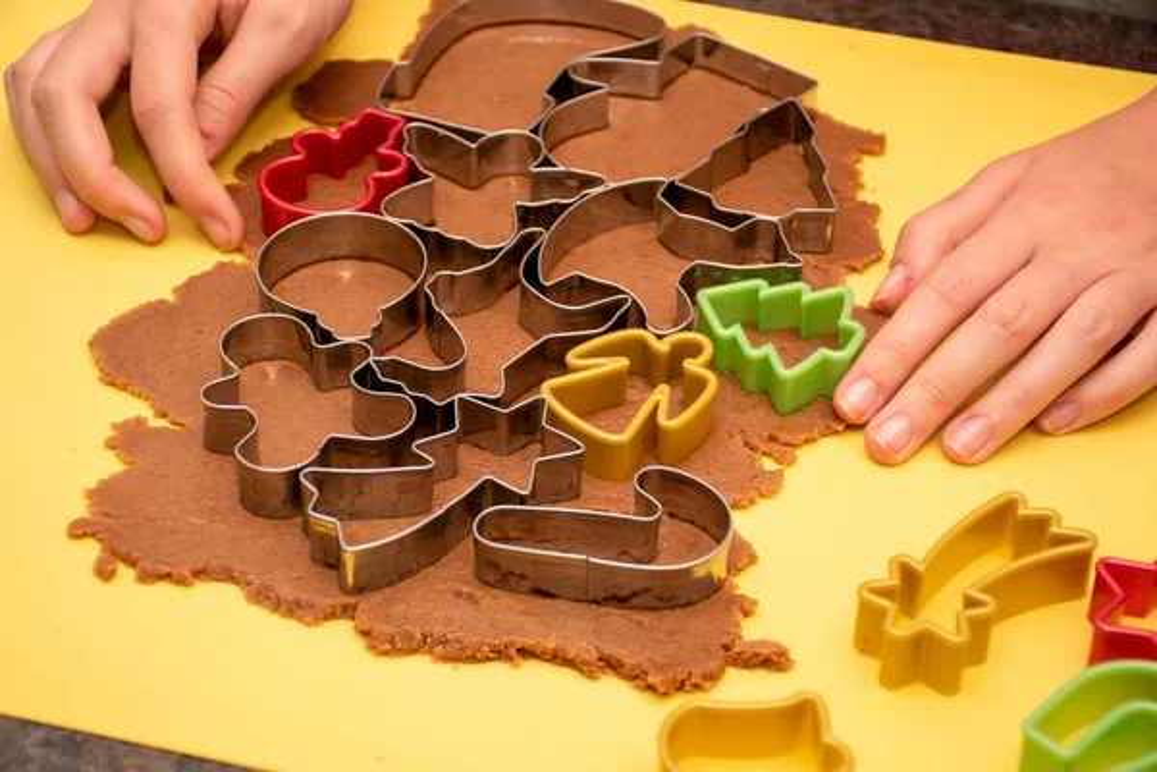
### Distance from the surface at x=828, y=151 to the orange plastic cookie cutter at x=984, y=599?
Around 7.6 inches

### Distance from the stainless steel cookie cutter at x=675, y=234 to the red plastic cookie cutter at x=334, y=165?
Around 4.0 inches

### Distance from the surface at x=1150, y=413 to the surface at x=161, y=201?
Around 11.1 inches

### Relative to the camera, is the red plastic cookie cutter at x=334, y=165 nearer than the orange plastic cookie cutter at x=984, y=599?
No

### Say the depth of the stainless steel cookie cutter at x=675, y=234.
Around 28.1 inches

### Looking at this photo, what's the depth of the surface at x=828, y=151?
Around 29.6 inches

